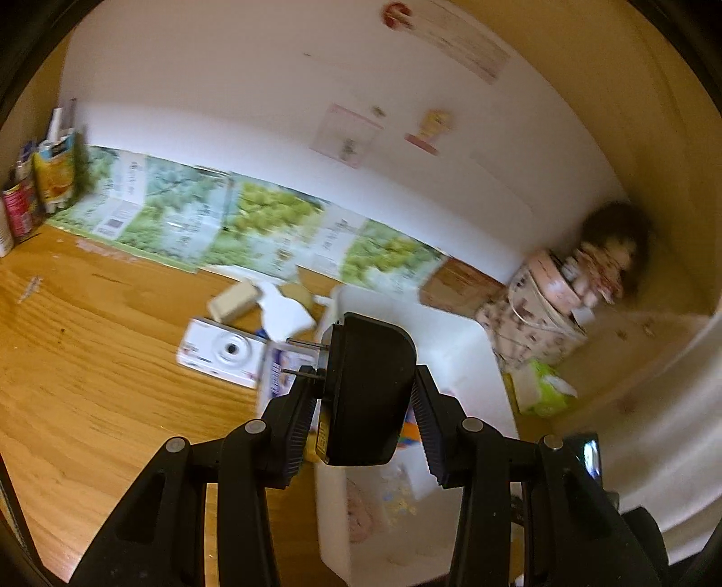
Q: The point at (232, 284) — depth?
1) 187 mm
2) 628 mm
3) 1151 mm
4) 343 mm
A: 4
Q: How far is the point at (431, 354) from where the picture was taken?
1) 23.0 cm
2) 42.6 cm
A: 2
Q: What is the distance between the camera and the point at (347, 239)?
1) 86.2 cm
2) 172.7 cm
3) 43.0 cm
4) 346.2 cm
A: 3
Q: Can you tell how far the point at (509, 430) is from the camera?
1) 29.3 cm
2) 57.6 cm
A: 1
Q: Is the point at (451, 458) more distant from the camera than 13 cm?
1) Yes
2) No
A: 2
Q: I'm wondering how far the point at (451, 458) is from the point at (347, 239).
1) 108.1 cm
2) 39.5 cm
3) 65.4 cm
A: 2
